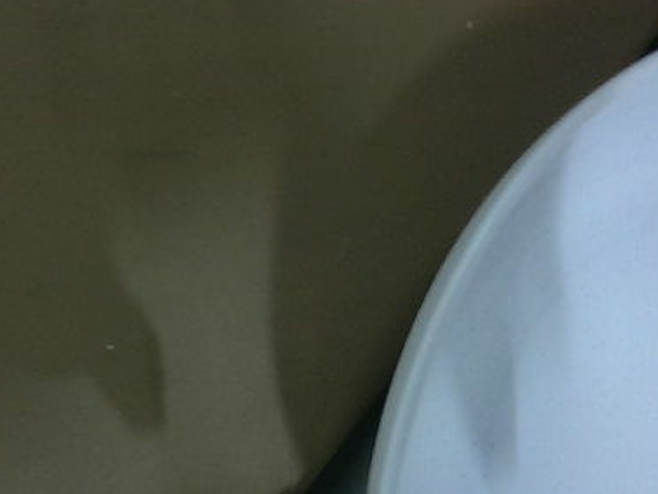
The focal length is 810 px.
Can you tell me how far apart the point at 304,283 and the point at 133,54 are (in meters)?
0.06

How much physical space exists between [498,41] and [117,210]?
9.4 cm

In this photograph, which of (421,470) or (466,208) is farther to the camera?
(466,208)

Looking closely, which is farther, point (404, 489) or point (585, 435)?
point (585, 435)

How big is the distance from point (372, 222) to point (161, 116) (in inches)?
2.13

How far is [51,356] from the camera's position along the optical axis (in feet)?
0.54

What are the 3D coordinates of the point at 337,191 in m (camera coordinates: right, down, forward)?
(0.002, -0.012, 0.181)

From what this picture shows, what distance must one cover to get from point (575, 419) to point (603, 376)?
0.040 ft

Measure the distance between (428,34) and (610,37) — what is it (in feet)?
0.17

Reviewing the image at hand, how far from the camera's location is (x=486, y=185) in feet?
0.65

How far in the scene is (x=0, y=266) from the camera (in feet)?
0.51

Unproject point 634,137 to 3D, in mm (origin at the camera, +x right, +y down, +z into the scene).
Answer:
(63, -22, 168)

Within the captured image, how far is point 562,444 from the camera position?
0.19 m

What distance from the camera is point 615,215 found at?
0.580 ft

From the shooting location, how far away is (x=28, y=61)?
150mm

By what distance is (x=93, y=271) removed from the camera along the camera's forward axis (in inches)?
6.42

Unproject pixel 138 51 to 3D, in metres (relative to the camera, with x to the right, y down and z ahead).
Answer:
(-0.037, -0.038, 0.156)

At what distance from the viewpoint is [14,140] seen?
0.15m

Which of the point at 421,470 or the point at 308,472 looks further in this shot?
the point at 308,472

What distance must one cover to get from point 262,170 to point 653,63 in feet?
0.26

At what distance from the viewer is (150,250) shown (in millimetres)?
167
